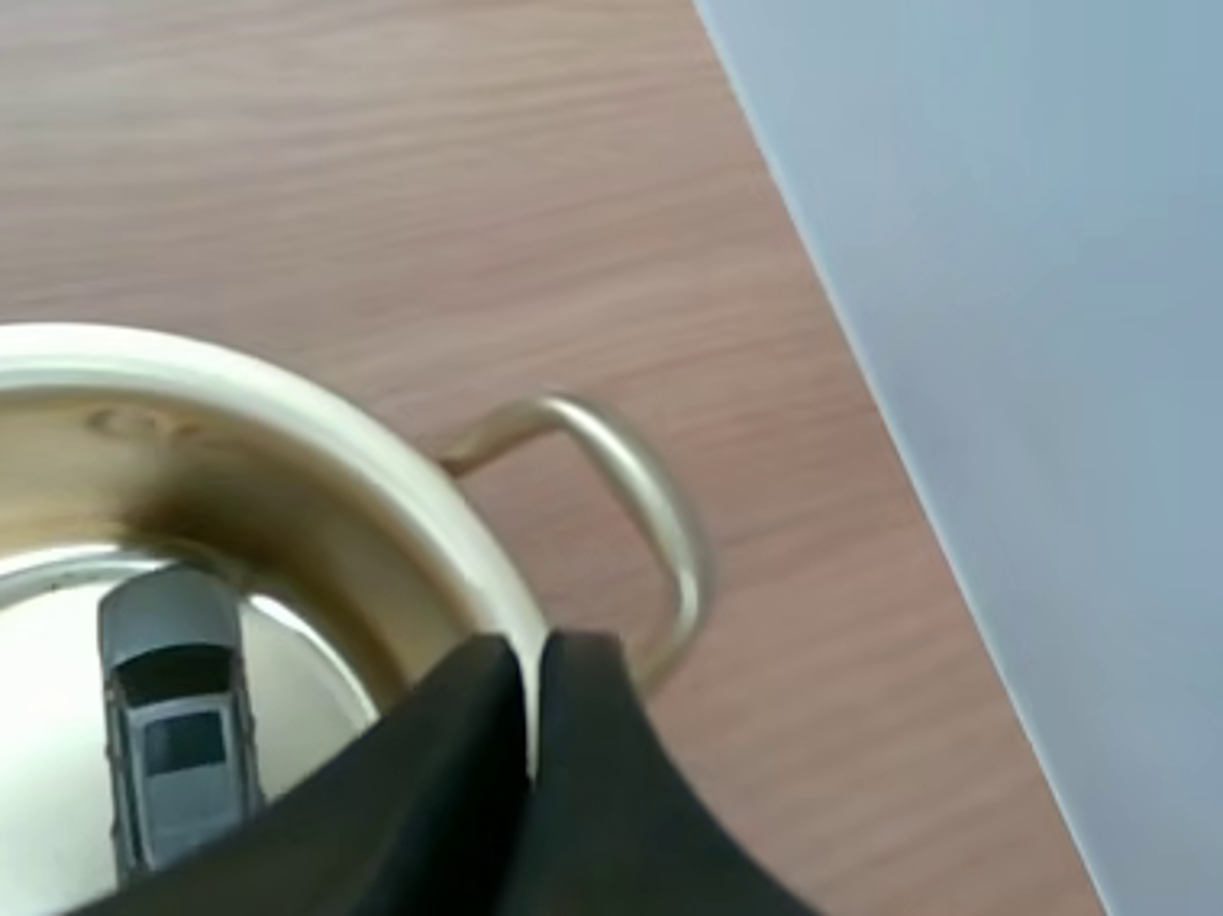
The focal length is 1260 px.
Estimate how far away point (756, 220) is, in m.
0.34
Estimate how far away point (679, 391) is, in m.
0.31
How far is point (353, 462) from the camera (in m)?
0.19
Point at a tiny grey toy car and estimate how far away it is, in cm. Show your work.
Location: (179, 730)
Edge pixels: (109, 727), (250, 717)
Apparent size = √((250 - 109)² + (727 - 717)²) = 141 px
True size ≈ 2.0 cm
Depth = focal length × true size / apparent size = 1260 × 2.0 / 141 = 17.9 cm
